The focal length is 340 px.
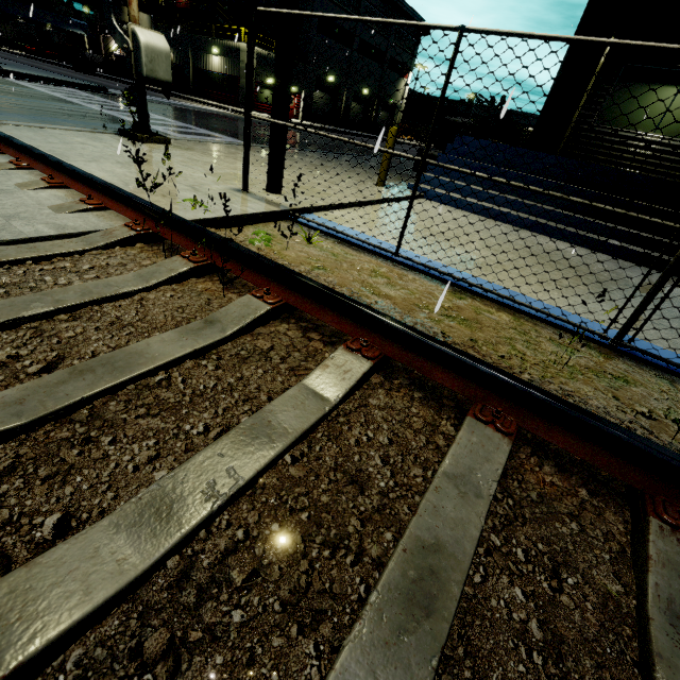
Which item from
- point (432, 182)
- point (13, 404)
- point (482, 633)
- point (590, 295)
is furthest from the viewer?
point (432, 182)

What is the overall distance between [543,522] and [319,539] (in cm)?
94

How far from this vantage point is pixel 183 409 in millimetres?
1521

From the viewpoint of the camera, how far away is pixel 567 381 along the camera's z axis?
2537 mm

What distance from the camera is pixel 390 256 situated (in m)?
4.06

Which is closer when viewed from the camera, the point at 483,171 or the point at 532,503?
the point at 532,503

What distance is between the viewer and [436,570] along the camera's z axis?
110 cm

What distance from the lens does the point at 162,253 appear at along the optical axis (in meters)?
2.80

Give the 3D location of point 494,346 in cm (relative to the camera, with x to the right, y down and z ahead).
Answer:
(126, 6, 277)

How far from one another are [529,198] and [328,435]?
8.77m

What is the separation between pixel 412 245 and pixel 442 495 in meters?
3.85

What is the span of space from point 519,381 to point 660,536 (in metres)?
0.75

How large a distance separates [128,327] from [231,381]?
749 mm

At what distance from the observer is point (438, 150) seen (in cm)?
1079

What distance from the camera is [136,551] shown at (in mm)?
988

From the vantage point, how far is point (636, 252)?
21.6ft

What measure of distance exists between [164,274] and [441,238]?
13.8 ft

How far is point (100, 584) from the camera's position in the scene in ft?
2.94

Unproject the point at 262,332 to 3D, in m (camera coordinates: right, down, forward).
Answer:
(-0.48, -0.05, 2.12)

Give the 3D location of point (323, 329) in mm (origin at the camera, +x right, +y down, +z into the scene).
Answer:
(-109, -67, 2260)

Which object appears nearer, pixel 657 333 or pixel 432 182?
pixel 657 333

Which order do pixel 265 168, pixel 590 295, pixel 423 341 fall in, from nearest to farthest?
1. pixel 423 341
2. pixel 590 295
3. pixel 265 168

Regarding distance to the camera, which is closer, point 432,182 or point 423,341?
point 423,341
